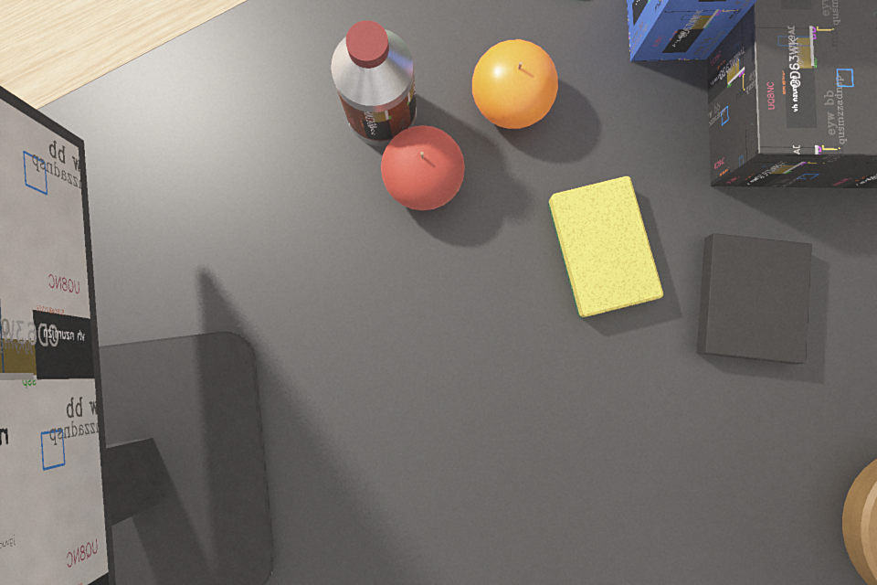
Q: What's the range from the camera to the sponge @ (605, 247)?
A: Roughly 24.2 in.
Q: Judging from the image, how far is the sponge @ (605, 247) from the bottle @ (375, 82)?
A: Roughly 9.3 in.
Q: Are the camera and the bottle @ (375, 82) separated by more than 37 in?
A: No.
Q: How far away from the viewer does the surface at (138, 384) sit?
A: Roughly 24.2 in.
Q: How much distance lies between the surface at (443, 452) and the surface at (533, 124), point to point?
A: Roughly 11.9 in.
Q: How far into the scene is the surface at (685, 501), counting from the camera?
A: Roughly 24.2 in.
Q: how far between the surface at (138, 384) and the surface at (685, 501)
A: Roughly 18.8 in.
